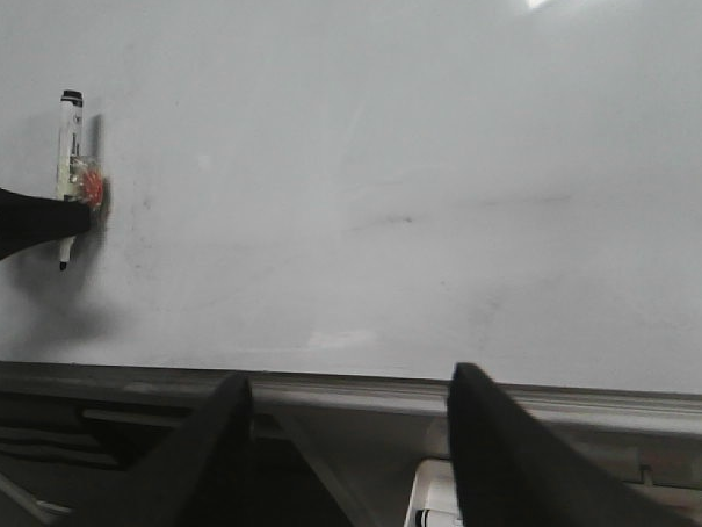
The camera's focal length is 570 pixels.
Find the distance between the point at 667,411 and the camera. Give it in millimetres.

257 mm

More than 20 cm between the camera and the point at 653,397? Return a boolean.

True

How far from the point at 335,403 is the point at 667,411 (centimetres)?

17.6 cm

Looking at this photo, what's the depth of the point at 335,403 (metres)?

0.346 m

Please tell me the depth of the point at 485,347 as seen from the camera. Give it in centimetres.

30.4 cm

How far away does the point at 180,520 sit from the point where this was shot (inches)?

2.7 in

